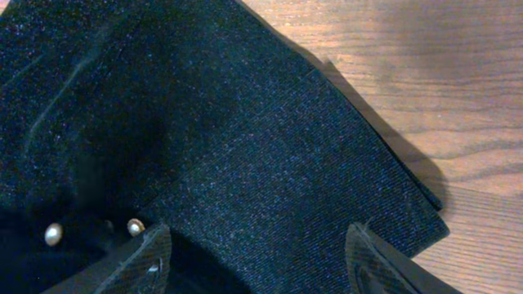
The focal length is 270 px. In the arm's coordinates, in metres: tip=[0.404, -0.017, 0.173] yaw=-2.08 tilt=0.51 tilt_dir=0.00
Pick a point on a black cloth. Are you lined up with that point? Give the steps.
Black cloth: at (176, 125)
Going straight down, the gripper lands at: (305, 183)
Error right in the image ≈ -0.141 m
Error up in the image ≈ 0.058 m
Image right, in the arm's axes = (cos(yaw), sin(yaw)) = (cos(-2.08), sin(-2.08)) = (-0.487, -0.873)
Image up, in the arm's axes = (-sin(yaw), cos(yaw)) = (0.873, -0.487)
Move = error right × image right + error up × image up = -0.141 × (-0.487, -0.873) + 0.058 × (0.873, -0.487) = (0.119, 0.095) m
New position = tip + move = (0.404, -0.017) + (0.119, 0.095) = (0.523, 0.078) m
Distance to move = √(0.119² + 0.095²) = 0.152 m
Lined up (within 0.02 m)? 0.152 ≥ 0.02, so no
